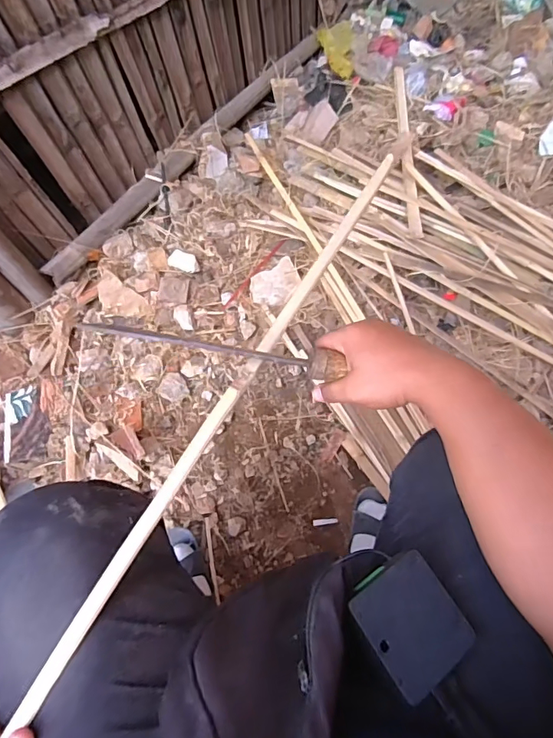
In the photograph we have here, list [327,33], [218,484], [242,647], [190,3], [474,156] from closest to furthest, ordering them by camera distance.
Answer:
[242,647], [218,484], [190,3], [474,156], [327,33]

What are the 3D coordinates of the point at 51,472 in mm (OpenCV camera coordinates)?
(-397, 183, 844)

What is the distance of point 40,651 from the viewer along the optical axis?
36.9 centimetres

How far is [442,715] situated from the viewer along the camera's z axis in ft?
1.094

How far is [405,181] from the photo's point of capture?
0.997m

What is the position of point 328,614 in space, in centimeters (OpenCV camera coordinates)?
(3.7, 17.0, 32.5)

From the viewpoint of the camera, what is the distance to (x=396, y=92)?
1133 millimetres

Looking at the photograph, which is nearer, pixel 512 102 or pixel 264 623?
pixel 264 623

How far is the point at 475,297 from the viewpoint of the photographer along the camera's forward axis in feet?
2.953

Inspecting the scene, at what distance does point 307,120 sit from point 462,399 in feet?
3.268

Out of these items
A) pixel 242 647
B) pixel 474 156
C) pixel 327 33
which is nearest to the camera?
pixel 242 647

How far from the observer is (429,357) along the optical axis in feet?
1.261

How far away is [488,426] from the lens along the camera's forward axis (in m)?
0.349

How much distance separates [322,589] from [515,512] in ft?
0.491

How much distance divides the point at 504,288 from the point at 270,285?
0.457 meters

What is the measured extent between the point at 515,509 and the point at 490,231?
73.3 centimetres

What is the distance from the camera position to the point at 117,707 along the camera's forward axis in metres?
0.362

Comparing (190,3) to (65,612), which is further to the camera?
(190,3)

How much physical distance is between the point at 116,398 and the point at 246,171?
1.942ft

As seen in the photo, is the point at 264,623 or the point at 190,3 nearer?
the point at 264,623

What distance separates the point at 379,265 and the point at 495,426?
0.651 metres

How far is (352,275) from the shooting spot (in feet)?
3.091

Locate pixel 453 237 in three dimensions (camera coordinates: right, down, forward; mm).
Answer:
(365, -271, 942)
